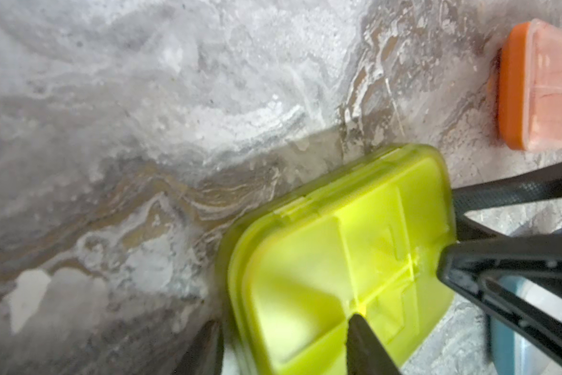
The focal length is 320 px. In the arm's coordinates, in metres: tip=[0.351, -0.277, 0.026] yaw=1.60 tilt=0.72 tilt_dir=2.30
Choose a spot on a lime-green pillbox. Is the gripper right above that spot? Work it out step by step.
Lime-green pillbox: pixel (328, 252)
Where the gripper would land: (282, 330)
Gap right in the image ~ 0.010 m
Gap up in the image ~ 0.023 m
Image right, in the arm's axes = (cos(yaw), sin(yaw)) = (cos(1.60), sin(1.60)) = (-0.029, 1.000)
Image up, in the arm's axes = (-sin(yaw), cos(yaw)) = (-1.000, -0.029)
Move = gap right * image right + gap up * image up = 0.010 * (-0.029, 1.000) + 0.023 * (-1.000, -0.029) = (-0.023, 0.009) m
Target = tip + move = (0.351, -0.277) + (-0.023, 0.009) = (0.328, -0.268) m
Distance to move = sqrt((-0.023)**2 + 0.009**2) = 0.025 m
Lined up (within 0.02 m)? 0.025 >= 0.02, so no
